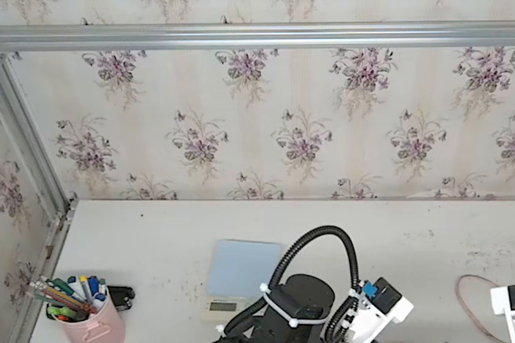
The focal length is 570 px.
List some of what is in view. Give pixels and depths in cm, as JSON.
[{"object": "pink pen holder cup", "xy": [102, 330], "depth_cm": 92.4}, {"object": "coloured pens", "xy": [73, 297], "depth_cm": 94.0}]
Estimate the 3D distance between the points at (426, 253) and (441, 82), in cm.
32.9
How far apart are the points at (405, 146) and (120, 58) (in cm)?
56.6
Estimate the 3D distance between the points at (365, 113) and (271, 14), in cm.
26.3
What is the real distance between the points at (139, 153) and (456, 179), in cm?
67.1
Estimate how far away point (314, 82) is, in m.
1.07
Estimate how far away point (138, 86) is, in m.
1.06
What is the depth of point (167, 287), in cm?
107.8
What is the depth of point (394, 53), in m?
1.03
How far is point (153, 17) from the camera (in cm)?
95.9
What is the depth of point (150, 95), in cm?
106.8
